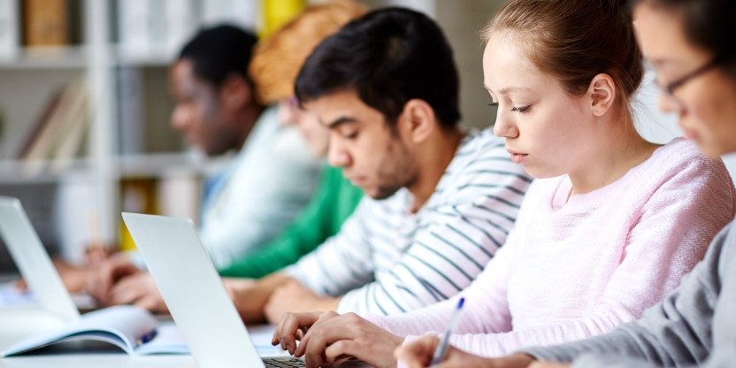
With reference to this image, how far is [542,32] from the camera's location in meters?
1.10

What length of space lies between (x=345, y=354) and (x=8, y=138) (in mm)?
2719

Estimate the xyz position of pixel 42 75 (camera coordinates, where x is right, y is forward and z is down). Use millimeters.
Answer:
(-1203, 3428, -400)

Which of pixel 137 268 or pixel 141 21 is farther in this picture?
pixel 141 21

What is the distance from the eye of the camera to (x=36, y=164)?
325 cm

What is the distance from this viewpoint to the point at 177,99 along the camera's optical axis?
3039mm

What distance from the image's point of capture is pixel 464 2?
9.70 feet

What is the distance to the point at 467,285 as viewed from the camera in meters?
1.36

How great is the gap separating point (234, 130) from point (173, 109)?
0.52 meters

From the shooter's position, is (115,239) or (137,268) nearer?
(137,268)

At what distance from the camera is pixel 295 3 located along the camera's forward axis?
3.21 meters

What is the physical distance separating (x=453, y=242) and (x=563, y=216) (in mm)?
251

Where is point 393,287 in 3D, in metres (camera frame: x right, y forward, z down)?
(0.04, 1.37, 0.15)

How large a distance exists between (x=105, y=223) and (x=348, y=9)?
4.91ft

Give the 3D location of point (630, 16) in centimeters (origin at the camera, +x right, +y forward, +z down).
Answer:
(31, 110, -20)

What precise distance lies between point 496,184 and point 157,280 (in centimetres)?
56

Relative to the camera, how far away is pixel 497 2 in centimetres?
294

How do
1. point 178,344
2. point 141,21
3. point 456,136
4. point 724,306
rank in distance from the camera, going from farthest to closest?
point 141,21, point 456,136, point 178,344, point 724,306

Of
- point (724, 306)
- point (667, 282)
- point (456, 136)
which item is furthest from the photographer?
point (456, 136)

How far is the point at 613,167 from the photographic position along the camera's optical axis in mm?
1107

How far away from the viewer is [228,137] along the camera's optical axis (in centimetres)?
301

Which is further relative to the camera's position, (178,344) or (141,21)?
(141,21)

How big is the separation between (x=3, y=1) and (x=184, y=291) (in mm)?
2490
